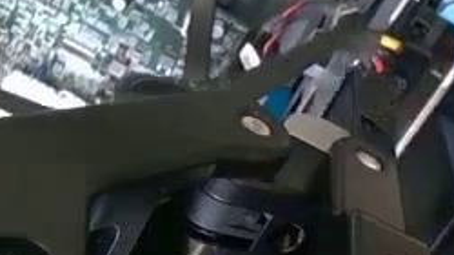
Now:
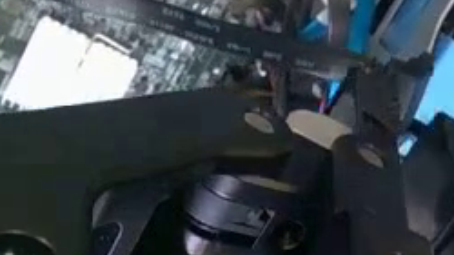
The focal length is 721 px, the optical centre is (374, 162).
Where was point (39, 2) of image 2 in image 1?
[12, 57]
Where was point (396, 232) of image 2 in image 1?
on the gripper
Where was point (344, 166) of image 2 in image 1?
on the gripper
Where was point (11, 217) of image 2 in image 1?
on the gripper
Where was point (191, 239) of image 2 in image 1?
on the gripper
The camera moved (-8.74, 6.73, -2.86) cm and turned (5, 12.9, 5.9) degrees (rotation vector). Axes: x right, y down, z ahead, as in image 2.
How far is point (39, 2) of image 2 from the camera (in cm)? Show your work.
Same point in image 1: (12, 57)
Lens distortion: small
With the camera's turn undone = (12, 57) rotated by (-5, -12.9, -5.9) degrees = (-225, 162)
Shift in x = -225 - 39 = -264 px
Pixels from centre = -225 - 374 = -599 px
Depth = (focal length * move right - pixels from centre * move ahead) / shift = (721 * (-8.74) - (-599) * (-2.86)) / (-264) = (-6301.54 - 1713.14) / (-264) = -8014.68 / (-264) = 30.4 cm
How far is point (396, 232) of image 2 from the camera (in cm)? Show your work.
Same point in image 1: it moves with the camera, so can't triangulate
Depth ≈ 10.1 cm
